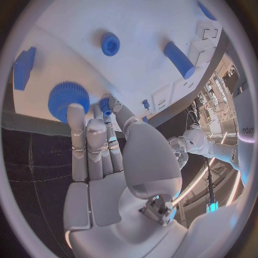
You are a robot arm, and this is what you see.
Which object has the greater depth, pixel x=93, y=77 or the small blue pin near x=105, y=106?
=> small blue pin near x=105, y=106
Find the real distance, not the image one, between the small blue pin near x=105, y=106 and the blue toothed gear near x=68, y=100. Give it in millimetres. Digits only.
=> 59
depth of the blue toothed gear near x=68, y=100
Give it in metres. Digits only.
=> 0.069
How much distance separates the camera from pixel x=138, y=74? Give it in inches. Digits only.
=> 3.7
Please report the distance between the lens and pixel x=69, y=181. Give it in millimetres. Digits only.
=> 430
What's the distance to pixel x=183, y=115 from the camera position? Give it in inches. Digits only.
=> 24.2
